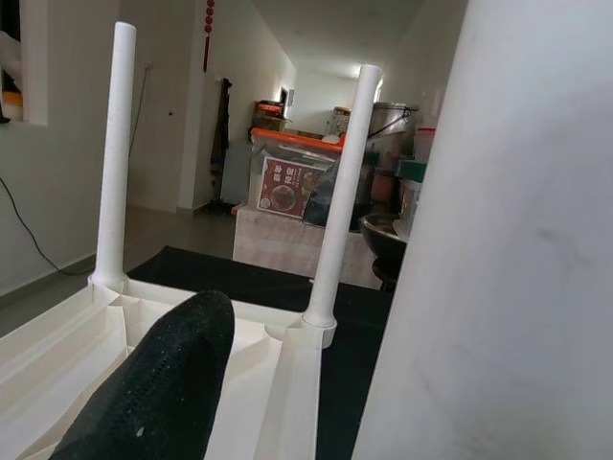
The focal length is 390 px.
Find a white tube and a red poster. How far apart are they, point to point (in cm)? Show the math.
White tube: at (109, 273), depth ≈ 56.8 cm
Red poster: at (288, 181), depth ≈ 134.5 cm
Gap across the image ≈ 31.6 cm
Depth gap = 134.5 - 56.8 = 77.7 cm
Total distance = √(gap across the image² + depth gap²) = √(31.6² + 77.7²) = 83.9 cm
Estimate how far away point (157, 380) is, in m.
0.069
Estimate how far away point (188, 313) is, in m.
0.090
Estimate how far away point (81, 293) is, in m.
0.529
